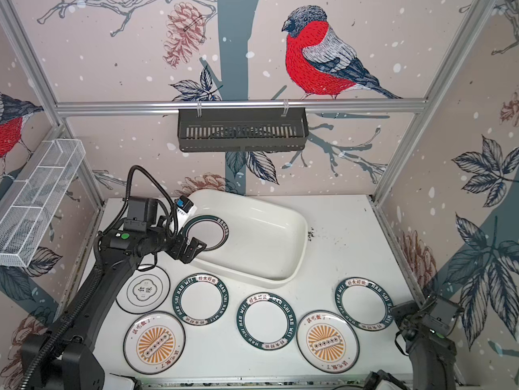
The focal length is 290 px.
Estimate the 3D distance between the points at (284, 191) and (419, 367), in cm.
83.2
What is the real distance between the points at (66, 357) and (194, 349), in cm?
49.8
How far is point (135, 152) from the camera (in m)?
1.101
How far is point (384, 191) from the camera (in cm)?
121.4
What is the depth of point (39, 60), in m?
0.846
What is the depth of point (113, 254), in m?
0.541
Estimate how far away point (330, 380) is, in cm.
81.3
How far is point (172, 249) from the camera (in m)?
0.720
